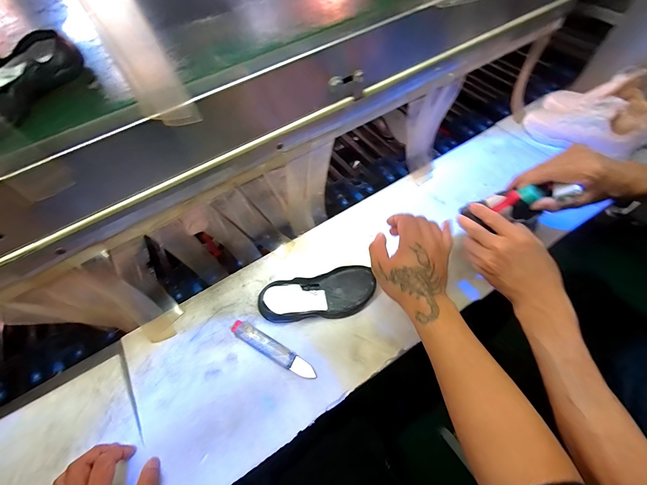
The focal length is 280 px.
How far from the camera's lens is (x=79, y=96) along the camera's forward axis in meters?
0.340

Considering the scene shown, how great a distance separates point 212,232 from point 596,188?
0.641m

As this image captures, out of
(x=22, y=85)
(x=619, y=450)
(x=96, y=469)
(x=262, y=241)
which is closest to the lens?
(x=619, y=450)

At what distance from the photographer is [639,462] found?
27.2 cm

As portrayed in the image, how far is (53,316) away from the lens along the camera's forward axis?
1.344ft

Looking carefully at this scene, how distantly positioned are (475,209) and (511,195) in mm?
50

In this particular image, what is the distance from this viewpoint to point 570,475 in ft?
0.834

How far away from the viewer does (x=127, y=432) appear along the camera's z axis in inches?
16.97

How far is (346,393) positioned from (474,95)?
2.892ft

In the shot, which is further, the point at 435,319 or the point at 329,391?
the point at 329,391

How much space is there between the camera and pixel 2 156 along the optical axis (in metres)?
0.285

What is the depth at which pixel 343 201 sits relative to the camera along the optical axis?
2.257ft

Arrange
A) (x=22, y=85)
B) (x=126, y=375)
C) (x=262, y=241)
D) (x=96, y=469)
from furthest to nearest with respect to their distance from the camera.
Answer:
(x=262, y=241) > (x=126, y=375) > (x=96, y=469) > (x=22, y=85)

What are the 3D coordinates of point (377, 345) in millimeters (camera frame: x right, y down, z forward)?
(90, 171, 471)

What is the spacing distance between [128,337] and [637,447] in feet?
2.290

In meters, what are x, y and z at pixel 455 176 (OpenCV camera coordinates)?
(0.300, -0.150, 0.645)

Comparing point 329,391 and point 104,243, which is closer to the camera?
point 104,243

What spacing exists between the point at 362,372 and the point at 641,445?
0.305 meters

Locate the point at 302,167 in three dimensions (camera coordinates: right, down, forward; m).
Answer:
(-0.035, -0.127, 0.477)

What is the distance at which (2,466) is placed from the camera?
425 millimetres

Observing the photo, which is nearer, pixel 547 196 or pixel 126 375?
pixel 547 196

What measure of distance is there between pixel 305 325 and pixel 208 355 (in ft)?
0.560

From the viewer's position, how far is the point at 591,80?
688 mm
